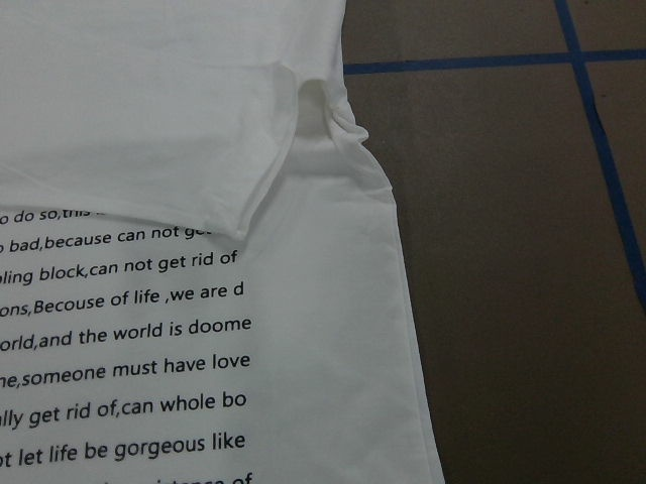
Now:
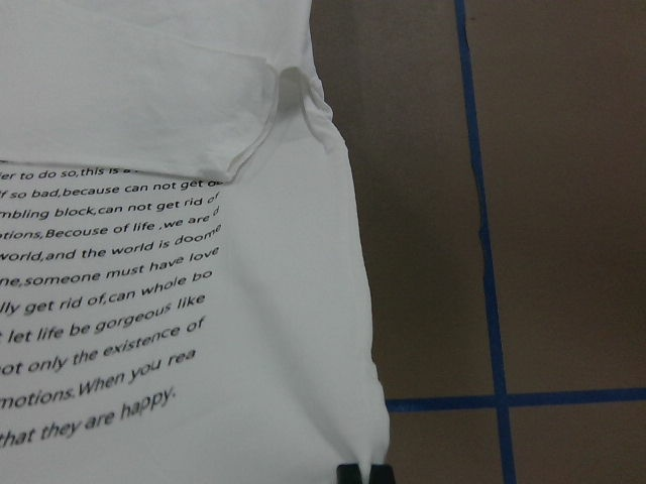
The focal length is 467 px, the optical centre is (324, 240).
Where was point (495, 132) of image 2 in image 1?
out of view
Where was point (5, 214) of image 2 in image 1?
out of view
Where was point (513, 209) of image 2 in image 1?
out of view
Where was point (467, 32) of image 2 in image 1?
[599, 108]
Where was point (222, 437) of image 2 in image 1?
out of view
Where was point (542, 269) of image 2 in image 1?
out of view
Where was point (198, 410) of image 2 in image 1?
out of view
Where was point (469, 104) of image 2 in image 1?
[619, 203]
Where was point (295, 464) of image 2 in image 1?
out of view
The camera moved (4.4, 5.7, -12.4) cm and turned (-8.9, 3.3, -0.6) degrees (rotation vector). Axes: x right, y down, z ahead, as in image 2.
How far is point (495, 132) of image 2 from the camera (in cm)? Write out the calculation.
Match in image 1: out of view, so can't triangulate
Depth ≈ 43.6 cm
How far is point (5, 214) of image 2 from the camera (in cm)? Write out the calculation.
Match in image 1: out of view, so can't triangulate
Depth ≈ 32.3 cm
